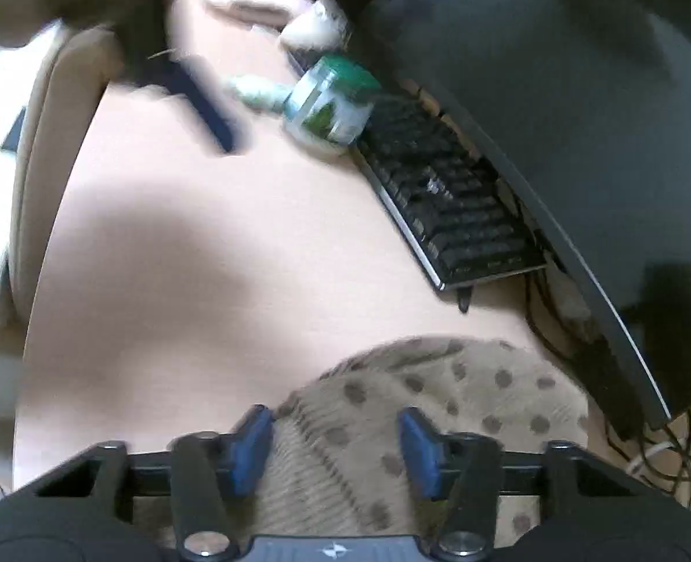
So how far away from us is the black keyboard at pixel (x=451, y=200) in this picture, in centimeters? 36.9
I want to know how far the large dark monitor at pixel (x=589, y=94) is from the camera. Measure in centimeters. 25.1
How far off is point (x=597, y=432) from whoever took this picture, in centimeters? 33.1
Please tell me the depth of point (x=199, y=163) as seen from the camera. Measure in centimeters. 30.9
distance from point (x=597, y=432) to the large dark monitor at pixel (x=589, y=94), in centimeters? 28.8
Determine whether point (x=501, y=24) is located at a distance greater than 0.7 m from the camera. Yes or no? no
